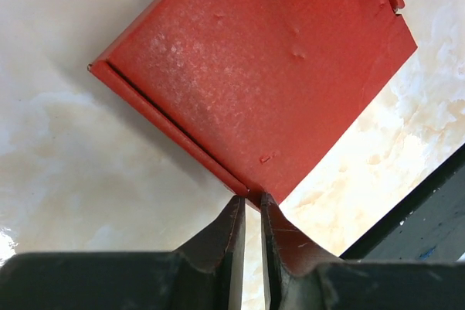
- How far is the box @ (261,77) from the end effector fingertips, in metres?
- Distance is 0.059 metres.
